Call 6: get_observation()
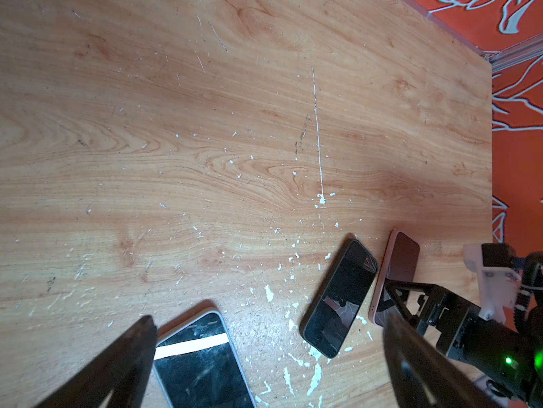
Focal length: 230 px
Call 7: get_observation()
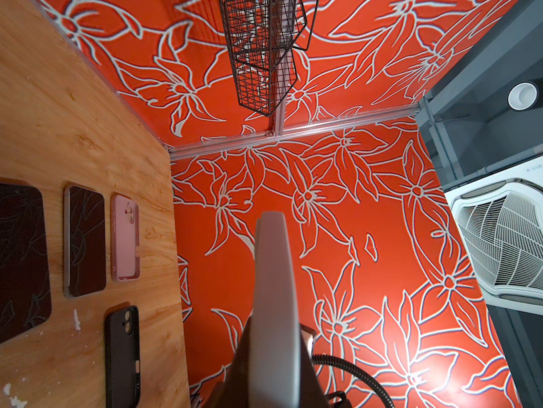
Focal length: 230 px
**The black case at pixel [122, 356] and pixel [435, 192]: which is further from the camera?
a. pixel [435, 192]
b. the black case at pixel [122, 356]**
a.

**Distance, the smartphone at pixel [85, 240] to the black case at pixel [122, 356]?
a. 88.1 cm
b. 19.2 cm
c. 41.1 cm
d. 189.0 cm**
b.

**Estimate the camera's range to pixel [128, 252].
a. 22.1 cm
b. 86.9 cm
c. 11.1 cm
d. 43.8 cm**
d.

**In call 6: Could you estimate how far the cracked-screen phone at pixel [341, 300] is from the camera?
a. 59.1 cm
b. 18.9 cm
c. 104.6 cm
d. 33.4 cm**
d.

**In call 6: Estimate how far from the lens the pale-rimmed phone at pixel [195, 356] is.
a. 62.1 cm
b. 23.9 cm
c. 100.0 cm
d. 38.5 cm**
b.

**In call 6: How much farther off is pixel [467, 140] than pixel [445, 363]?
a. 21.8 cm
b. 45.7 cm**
b.

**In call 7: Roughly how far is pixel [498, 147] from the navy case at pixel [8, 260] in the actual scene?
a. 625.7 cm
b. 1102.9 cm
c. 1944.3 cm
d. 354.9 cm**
d.

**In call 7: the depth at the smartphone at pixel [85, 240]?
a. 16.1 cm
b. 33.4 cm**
b.

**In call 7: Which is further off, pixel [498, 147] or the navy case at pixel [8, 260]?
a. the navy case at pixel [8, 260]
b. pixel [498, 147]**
b.

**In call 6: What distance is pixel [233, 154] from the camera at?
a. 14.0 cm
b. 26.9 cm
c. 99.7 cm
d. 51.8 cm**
b.

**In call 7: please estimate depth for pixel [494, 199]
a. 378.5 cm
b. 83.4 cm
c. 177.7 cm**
c.

